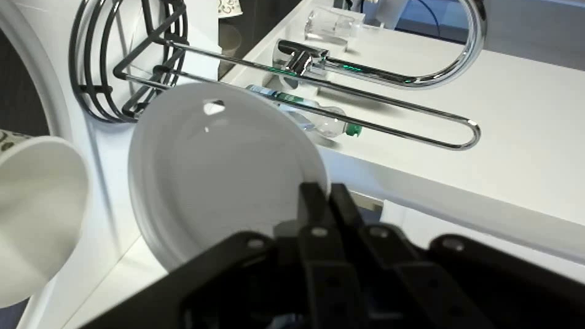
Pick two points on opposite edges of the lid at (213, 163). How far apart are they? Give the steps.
True size ~ 8.2 cm
Edge pixels: (130, 192), (304, 133)
Apparent size = sqrt((304 - 130)**2 + (192 - 133)**2) = 184 px
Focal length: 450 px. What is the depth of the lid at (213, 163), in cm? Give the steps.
Depth = focal length * true size / apparent size = 450 * 8.2 / 184 = 20.1 cm
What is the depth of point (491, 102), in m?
0.978
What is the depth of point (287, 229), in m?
0.167
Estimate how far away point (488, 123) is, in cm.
91.9
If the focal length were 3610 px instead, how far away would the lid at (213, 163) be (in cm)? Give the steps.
Depth = focal length * true size / apparent size = 3610 * 8.2 / 184 = 160.9 cm
